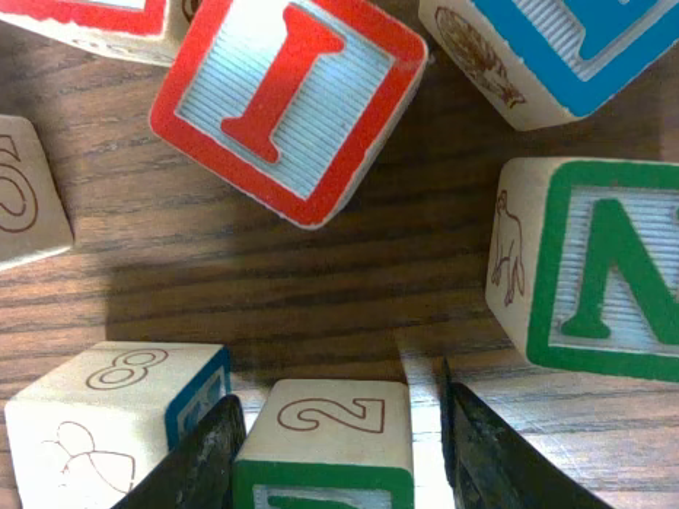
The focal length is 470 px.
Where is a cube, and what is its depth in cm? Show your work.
Position in the image: (634, 242)
Edge pixels: (623, 375), (647, 162)
Size in pixels = sqrt((647 - 623)**2 + (375 - 162)**2) = 214 px
Real size ~ 2.9 cm
Distance = focal length * real size / size in pixels = 470 * 2.9 / 214 = 6.4 cm
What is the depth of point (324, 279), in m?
0.10
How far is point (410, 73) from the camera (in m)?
0.06
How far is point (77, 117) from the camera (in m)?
0.10
